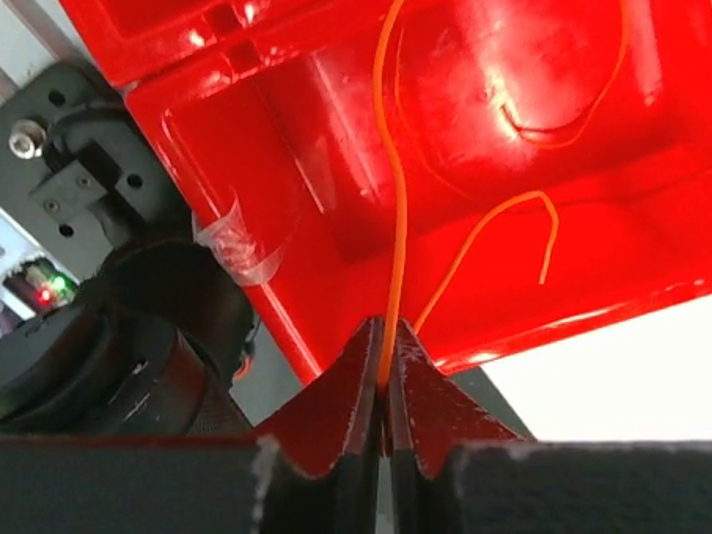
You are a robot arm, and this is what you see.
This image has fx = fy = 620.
1. how far away is the red bin @ [513, 106] from the camera in this shot
(Unit: inches)
8.9 in
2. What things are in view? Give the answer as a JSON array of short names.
["red plastic bin", "orange strand", "gripper fingers", "clear tape", "black mechanical part", "metal bolt", "small lights", "white surface"]
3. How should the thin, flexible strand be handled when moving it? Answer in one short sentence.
Grip it gently and lift it slowly so it doesn't snag or slip out.
4. Estimate depth: the spot at pixel [433, 278]. (Unit: inches)
8.9 in
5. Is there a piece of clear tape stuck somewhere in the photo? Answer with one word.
Yes
6. Estimate the camera's range to the spot at pixel [591, 305]. (Unit: inches)
7.2 in
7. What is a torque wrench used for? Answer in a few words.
Tightening bolts to a set torque
